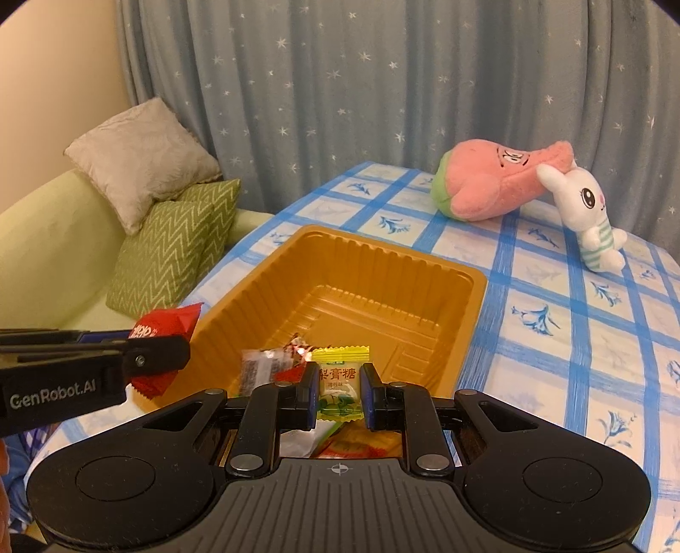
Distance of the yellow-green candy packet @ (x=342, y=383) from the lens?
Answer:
The yellow-green candy packet @ (x=342, y=383) sits about 135 millimeters away.
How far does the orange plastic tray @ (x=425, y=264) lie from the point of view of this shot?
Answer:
About 316 millimeters from the camera.
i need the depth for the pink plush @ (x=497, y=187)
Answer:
The camera is 405 millimeters from the pink plush @ (x=497, y=187).
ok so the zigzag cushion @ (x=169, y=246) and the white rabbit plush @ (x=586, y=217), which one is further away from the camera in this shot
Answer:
The zigzag cushion, I'd say.
